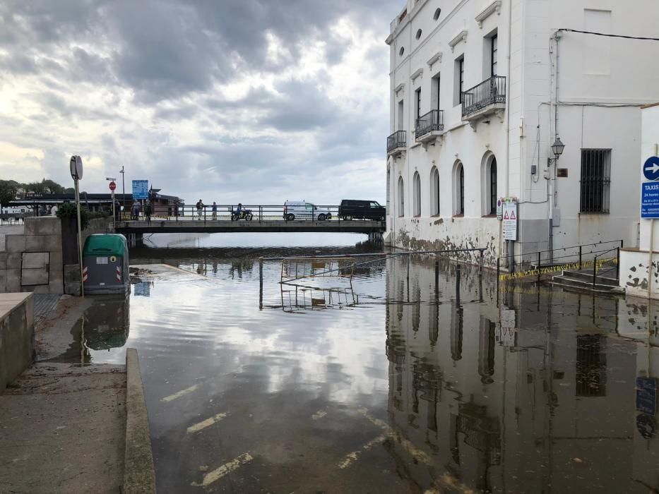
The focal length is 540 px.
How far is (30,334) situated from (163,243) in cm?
4132

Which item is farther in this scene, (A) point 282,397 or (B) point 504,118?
(B) point 504,118

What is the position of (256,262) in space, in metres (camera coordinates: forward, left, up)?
(25.55, 3.46, -0.72)

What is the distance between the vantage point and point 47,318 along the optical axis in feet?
34.5

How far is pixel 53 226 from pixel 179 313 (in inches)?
171

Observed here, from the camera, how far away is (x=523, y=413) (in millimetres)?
5418

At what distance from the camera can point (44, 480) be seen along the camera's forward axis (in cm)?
398

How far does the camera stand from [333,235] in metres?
65.8

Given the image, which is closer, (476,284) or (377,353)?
(377,353)

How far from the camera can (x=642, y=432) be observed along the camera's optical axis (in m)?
4.93

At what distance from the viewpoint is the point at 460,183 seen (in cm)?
2491

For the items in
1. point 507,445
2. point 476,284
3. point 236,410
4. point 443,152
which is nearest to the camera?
point 507,445

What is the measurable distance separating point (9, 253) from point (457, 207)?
18.4m

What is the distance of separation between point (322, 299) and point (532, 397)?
7.76 m

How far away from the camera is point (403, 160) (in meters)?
32.7

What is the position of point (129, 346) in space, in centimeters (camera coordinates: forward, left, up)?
(855, 315, -157)

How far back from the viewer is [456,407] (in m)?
5.61

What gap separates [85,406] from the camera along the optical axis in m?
5.60

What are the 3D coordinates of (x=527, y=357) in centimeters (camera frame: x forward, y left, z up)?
(755, -276, -154)

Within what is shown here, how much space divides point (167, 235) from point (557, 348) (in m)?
62.9

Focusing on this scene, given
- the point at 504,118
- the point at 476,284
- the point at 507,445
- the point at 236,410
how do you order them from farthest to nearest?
the point at 504,118, the point at 476,284, the point at 236,410, the point at 507,445

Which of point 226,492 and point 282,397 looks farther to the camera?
point 282,397

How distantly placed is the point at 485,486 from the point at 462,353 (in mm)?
3980
